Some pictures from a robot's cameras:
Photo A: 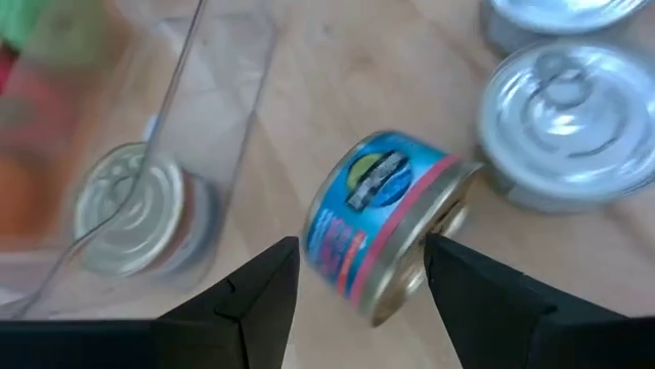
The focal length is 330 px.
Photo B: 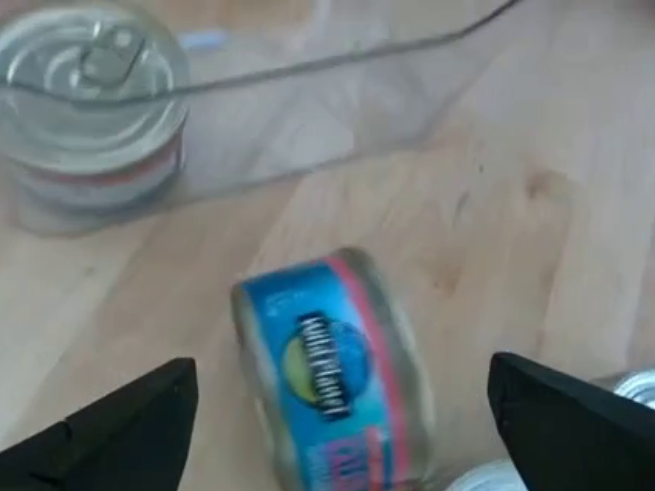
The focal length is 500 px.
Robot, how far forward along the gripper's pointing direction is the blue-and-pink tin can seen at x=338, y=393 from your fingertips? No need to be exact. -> 0.02 m
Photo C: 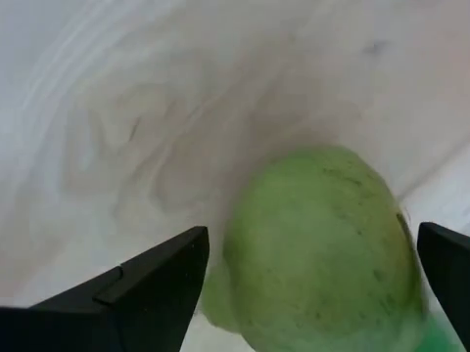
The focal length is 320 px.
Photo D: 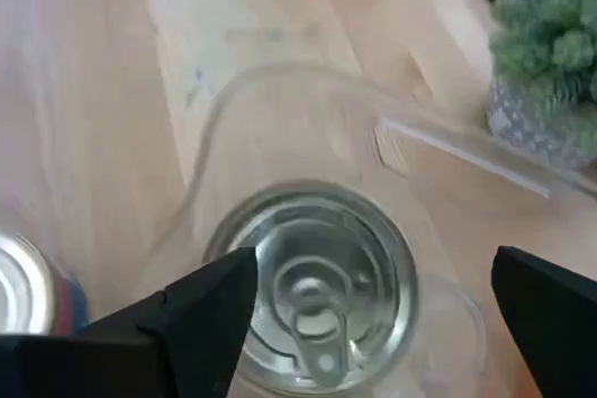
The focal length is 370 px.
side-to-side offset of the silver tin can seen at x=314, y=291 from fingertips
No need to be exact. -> 0.02 m to the left
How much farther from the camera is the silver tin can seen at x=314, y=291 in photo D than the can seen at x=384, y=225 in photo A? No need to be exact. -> 0.08 m
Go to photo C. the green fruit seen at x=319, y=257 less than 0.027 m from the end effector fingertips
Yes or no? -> yes
